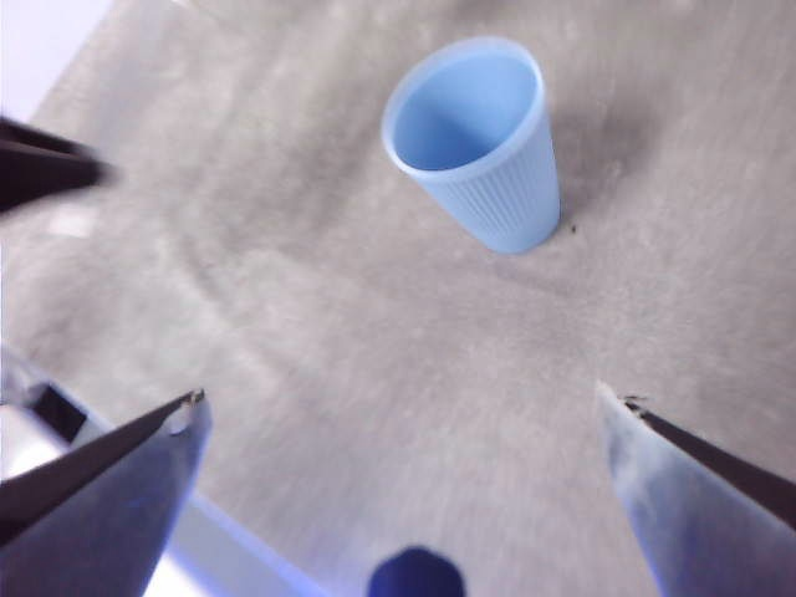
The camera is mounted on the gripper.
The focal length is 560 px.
I need to point straight at the blue ribbed cup. How much left/right, how much up/down?
3.4 centimeters right and 4.8 centimeters up
Suppose you drive the end effector forward by 10 centimeters. Would you still come up short of the blue ribbed cup?
yes
